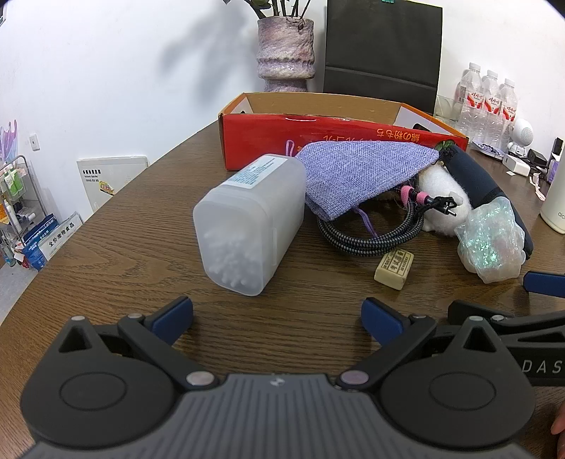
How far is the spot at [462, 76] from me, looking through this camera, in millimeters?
468 millimeters

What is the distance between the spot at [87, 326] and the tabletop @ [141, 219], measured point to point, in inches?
7.1 inches

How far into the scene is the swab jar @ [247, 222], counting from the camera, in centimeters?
13.3 centimeters

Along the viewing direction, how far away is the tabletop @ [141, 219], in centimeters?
23.2 centimeters

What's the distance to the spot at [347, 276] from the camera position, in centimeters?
17.8 centimeters

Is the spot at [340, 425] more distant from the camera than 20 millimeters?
Yes

